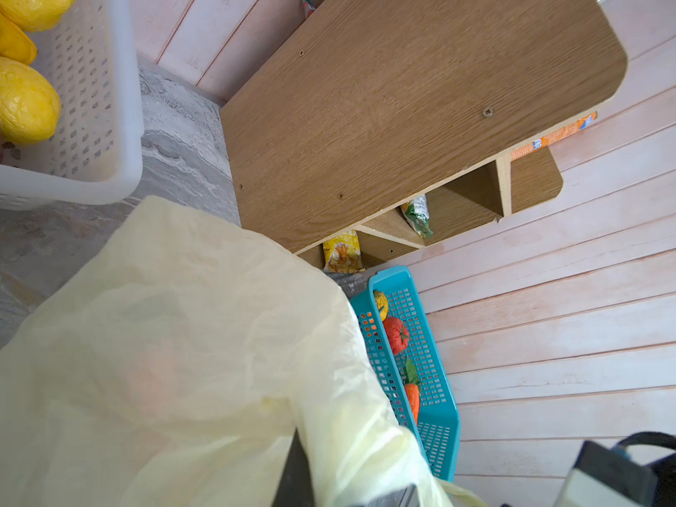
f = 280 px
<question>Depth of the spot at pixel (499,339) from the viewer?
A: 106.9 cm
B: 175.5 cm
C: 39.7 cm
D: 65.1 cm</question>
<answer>D</answer>
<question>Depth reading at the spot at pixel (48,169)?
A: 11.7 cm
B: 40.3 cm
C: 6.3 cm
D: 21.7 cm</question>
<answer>D</answer>
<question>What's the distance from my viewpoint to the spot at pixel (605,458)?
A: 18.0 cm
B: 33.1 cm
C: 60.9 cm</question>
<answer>A</answer>
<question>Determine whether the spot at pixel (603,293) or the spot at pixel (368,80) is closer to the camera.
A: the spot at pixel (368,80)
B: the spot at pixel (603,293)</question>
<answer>A</answer>
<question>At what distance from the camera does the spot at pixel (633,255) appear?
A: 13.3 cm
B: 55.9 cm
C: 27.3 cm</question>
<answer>B</answer>
